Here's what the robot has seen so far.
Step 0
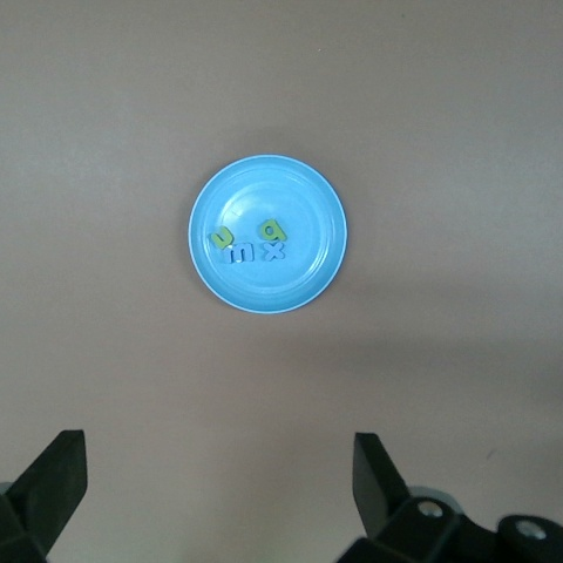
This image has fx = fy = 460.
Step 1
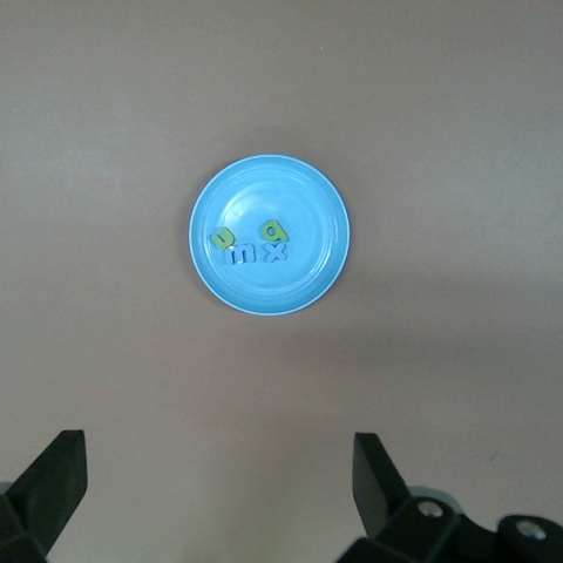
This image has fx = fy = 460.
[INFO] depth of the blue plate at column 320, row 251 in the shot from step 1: 22.9 inches.
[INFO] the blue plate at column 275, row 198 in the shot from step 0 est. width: 7.9 inches.
